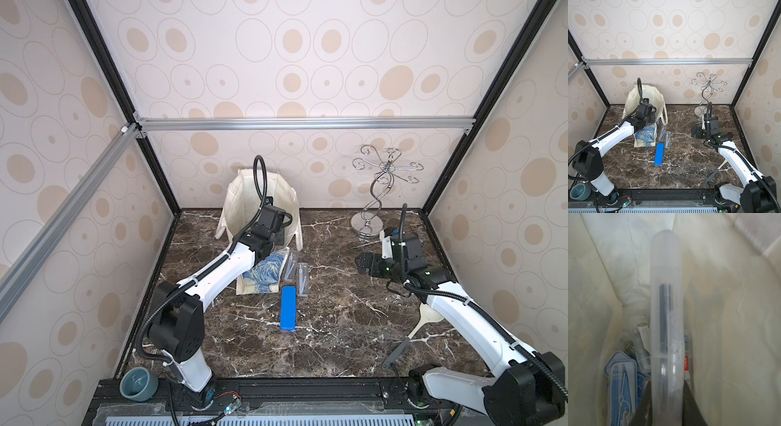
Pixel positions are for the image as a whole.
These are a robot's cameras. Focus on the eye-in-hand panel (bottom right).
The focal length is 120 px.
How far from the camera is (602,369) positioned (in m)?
0.23

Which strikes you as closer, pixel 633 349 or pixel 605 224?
pixel 605 224

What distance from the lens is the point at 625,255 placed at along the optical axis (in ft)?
0.69

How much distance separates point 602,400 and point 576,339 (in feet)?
0.41

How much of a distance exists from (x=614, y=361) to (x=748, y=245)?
25.4 centimetres

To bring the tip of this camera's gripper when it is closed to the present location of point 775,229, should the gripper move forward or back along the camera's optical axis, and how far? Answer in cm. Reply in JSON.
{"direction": "back", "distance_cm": 2.6}

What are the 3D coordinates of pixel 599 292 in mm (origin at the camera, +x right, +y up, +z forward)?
(-135, 46, 204)

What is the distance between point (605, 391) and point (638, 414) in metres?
0.22

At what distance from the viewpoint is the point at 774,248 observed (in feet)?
0.23

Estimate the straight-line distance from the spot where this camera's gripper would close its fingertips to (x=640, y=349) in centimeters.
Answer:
15.8

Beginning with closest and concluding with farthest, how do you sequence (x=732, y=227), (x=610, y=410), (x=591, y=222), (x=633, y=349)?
1. (x=732, y=227)
2. (x=591, y=222)
3. (x=610, y=410)
4. (x=633, y=349)

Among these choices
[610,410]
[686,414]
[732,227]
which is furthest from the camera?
[610,410]

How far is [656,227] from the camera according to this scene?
6.73 inches

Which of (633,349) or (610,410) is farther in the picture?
(633,349)

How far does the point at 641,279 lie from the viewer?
27.1 centimetres

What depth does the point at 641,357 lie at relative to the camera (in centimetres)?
23.1

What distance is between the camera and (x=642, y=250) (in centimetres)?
20.7

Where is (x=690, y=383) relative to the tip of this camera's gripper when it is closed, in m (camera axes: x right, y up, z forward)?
(0.033, -0.050, 0.105)

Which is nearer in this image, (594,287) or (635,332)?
(594,287)

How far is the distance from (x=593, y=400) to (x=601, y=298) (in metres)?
0.17

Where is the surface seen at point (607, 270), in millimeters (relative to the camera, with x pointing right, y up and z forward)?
(-131, 90, 223)

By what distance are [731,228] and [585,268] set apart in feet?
0.61

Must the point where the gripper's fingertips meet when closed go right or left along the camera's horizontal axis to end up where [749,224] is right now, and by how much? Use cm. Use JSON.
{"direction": "right", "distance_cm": 5.2}

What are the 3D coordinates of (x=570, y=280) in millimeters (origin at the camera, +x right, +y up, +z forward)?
(-130, 45, 139)

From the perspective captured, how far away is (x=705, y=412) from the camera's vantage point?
168 millimetres

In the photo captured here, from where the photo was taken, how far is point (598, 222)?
0.15 metres

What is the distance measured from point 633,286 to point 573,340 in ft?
0.58
